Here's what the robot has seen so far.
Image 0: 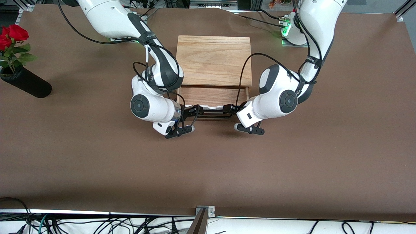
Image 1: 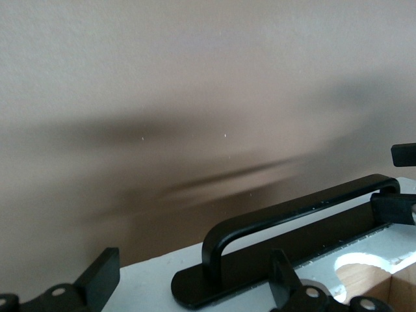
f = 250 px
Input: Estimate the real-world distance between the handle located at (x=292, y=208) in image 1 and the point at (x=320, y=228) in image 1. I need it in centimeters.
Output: I'd say 3.9 centimeters.
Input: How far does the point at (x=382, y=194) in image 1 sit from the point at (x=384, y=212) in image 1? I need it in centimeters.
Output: About 1.4 centimeters, straight-line.
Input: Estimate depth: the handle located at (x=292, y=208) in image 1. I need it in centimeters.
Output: I'd say 16.9 centimeters.
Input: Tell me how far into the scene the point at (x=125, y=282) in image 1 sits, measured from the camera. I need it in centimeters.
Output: The depth is 16.0 centimeters.
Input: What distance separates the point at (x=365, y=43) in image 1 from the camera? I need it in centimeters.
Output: Depth: 35.7 centimeters.
